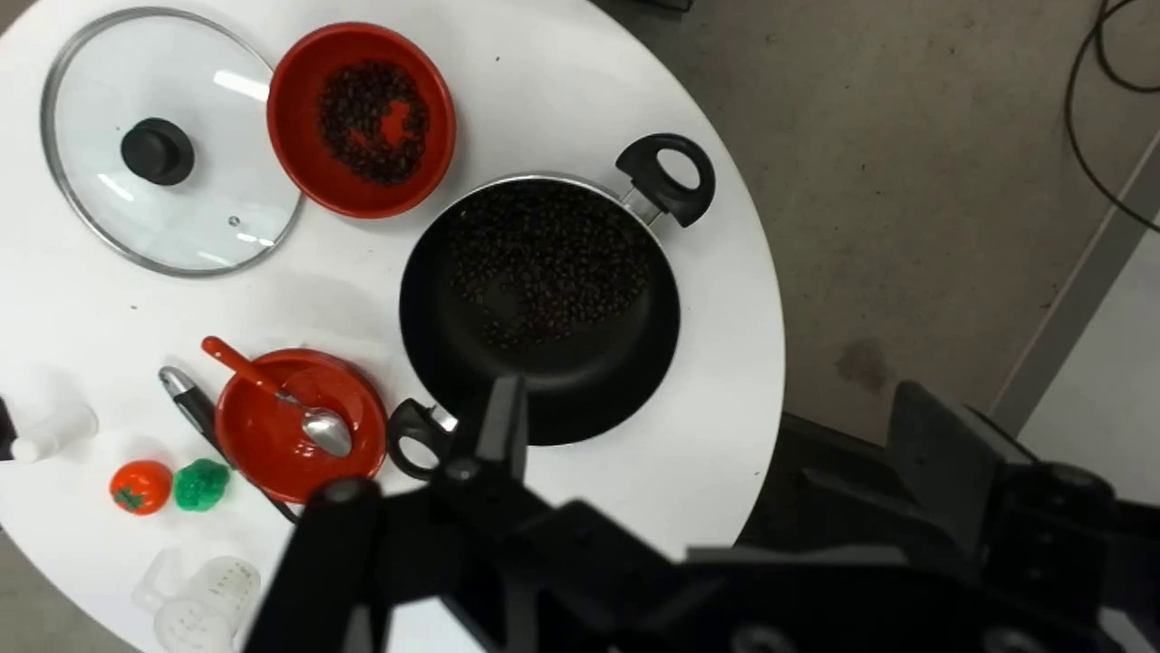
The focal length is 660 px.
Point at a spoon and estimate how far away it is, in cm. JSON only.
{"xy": [323, 427], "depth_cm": 67.9}
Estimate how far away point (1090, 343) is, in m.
1.360
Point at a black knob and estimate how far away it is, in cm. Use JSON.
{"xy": [155, 143], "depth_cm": 57.2}
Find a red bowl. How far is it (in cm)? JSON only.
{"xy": [344, 43], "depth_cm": 56.4}
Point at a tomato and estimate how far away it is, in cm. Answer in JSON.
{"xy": [142, 479], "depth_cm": 68.7}
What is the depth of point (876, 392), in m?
1.526
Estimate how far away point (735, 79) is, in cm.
132.1
